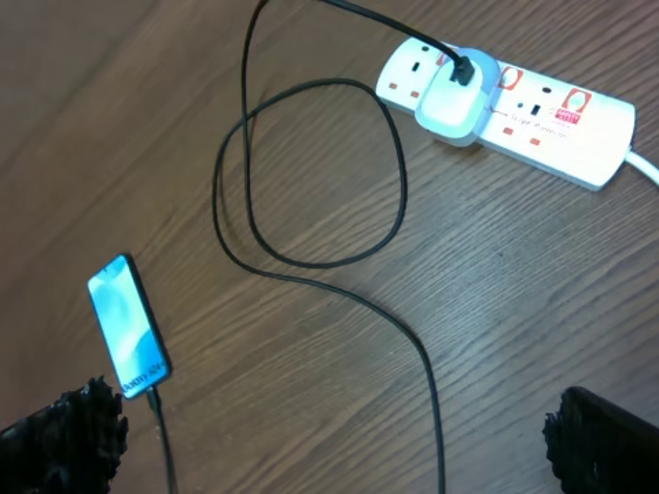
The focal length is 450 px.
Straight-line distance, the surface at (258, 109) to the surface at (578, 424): 45 centimeters.
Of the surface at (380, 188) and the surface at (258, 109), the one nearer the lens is the surface at (380, 188).
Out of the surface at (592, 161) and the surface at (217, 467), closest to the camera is the surface at (592, 161).
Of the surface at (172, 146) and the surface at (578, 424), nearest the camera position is the surface at (578, 424).
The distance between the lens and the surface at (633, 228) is 32 centimeters.
